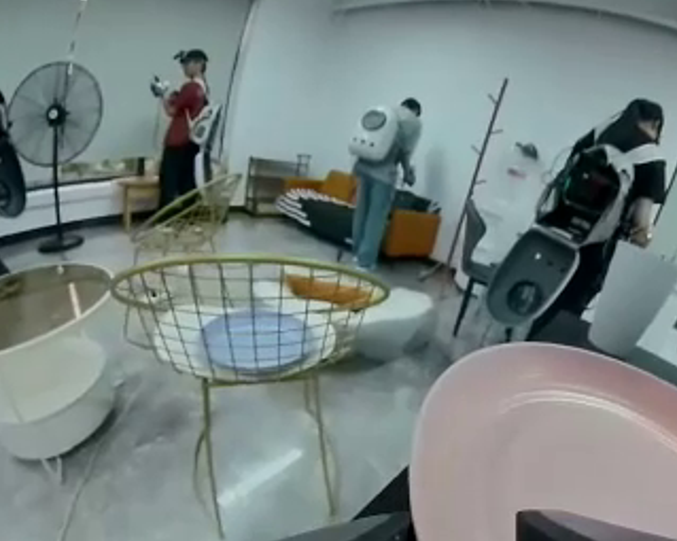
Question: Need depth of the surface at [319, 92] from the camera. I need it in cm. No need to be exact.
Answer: 409

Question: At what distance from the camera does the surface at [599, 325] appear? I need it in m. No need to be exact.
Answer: 0.27

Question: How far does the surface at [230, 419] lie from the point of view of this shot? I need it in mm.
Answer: 1108

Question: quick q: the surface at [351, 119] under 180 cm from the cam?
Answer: Nope

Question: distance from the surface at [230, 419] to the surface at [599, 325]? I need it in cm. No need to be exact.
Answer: 117

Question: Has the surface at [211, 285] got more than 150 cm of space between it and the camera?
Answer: Yep

